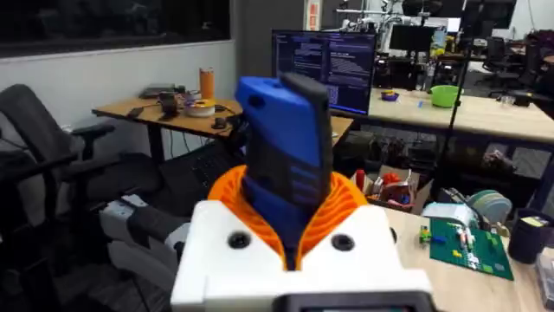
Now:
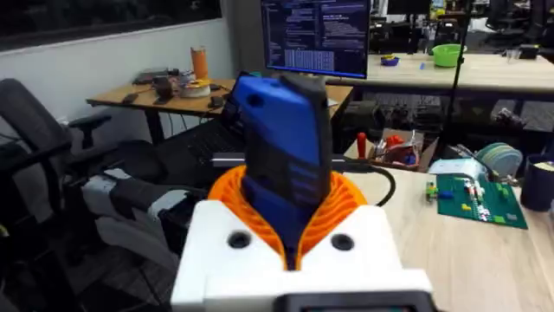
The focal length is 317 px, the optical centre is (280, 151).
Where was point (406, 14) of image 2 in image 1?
[407, 50]
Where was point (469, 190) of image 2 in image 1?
[460, 237]
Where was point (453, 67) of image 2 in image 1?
[449, 107]
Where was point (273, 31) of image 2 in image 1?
[282, 61]
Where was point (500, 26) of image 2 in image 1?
[496, 69]
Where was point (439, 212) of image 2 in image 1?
[431, 257]
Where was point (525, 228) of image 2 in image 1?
[512, 279]
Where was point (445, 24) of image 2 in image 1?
[444, 66]
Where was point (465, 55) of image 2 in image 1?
[462, 98]
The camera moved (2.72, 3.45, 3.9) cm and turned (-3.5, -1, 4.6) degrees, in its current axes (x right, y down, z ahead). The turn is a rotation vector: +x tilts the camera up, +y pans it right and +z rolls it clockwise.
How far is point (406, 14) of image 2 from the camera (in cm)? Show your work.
Match in image 1: (407, 50)
Lens distortion: small
Without the rotation = (407, 50) rotated by (3.5, 1, -4.6) degrees = (407, 17)
Disparity in y = 17 − 14 = 3 px, too small to triangulate
Estimated depth ≈ 441.8 cm
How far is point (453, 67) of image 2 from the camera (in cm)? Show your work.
Match in image 1: (449, 107)
Lens distortion: small
Without the rotation = (449, 107) rotated by (3.5, 1, -4.6) degrees = (453, 73)
Disparity in y = 73 − 67 = 6 px, too small to triangulate
Estimated depth ≈ 221.4 cm
